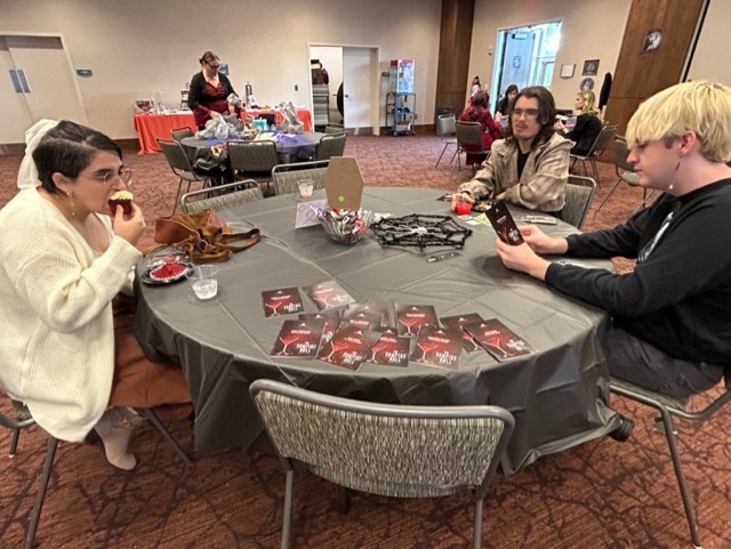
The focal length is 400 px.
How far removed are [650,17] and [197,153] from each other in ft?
22.1

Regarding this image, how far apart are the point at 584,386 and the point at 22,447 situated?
85.2 inches

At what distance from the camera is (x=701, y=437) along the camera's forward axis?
1.74m

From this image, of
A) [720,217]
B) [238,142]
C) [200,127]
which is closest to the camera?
[720,217]

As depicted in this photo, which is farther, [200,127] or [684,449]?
[200,127]

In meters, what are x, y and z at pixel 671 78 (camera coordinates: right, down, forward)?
(4.50, -2.89, 5.89)

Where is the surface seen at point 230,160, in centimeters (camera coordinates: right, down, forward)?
(-123, -104, 364)

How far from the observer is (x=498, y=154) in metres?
2.43

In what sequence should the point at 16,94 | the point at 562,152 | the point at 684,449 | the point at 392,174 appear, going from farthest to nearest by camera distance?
the point at 16,94, the point at 392,174, the point at 562,152, the point at 684,449

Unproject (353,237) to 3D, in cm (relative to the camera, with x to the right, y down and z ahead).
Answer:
(-5, -15, 161)

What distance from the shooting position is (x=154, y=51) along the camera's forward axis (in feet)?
26.3

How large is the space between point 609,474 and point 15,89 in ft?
34.9

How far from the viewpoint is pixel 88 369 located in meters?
1.18

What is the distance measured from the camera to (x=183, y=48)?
8188 millimetres

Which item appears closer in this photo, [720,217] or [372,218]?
[720,217]

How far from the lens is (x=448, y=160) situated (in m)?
7.34

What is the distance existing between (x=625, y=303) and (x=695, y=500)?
974 millimetres

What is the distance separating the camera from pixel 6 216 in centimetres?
108

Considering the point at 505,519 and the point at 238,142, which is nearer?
the point at 505,519

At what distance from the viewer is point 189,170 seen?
3861 millimetres

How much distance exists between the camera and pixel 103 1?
746 centimetres

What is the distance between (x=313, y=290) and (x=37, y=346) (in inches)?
31.1

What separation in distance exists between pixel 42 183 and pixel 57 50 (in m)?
8.97
